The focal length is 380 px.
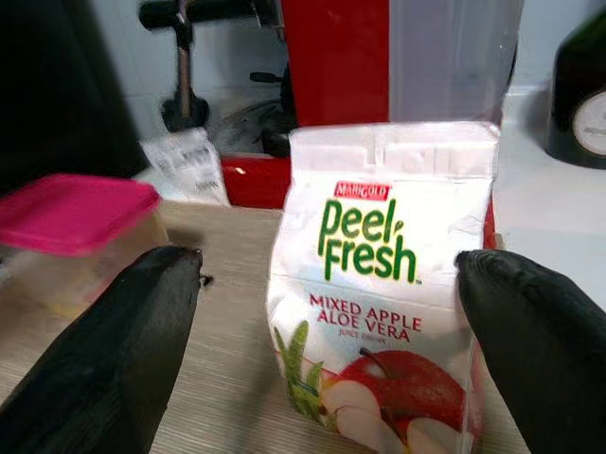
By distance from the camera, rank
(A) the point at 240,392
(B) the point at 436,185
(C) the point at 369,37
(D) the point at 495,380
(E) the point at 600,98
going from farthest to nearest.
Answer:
(E) the point at 600,98, (C) the point at 369,37, (A) the point at 240,392, (B) the point at 436,185, (D) the point at 495,380

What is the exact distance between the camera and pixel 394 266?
11.0 centimetres

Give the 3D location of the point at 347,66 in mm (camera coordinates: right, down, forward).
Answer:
(27, -96, 234)

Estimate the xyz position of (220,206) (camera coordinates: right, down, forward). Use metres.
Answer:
(-0.071, -0.014, 0.329)

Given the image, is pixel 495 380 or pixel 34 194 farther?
pixel 34 194

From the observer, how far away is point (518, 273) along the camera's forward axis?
7.8 centimetres

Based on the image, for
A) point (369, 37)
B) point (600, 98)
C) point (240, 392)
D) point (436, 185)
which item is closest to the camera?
point (436, 185)

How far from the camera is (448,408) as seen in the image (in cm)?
10.9

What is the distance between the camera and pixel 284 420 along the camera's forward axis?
0.160 meters

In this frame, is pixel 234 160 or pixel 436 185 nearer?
pixel 436 185

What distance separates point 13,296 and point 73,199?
9.0 centimetres

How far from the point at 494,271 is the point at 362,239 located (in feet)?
0.136

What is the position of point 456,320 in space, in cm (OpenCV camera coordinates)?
(4.1, 2.6, 10.2)

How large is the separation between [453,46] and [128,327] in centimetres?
23.3

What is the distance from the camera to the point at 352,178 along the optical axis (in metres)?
0.128

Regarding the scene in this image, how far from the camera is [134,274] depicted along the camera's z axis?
7.5 cm

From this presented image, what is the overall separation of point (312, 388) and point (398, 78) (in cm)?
18.2

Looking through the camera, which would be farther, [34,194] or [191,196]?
[191,196]

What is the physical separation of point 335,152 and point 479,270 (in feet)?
0.201

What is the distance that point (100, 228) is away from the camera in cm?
19.7

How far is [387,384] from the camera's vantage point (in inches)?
4.57

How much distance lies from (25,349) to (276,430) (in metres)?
0.157

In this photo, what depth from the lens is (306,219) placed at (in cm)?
12.9
